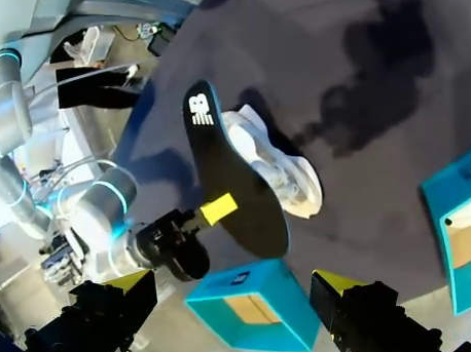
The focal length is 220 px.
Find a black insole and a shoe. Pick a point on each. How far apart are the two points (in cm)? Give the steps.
Black insole: at (257, 225), depth ~ 26.4 cm
Shoe: at (289, 176), depth ~ 39.8 cm
Difference in the image plane ~ 10.3 cm
Depth difference = 39.8 - 26.4 = 13.4 cm
Straight-line distance = sqrt(difference in the image plane**2 + depth difference**2) = sqrt(10.3**2 + 13.4**2) = 16.9 cm
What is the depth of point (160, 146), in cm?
64.2
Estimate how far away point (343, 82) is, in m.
0.336
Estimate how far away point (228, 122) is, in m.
0.392
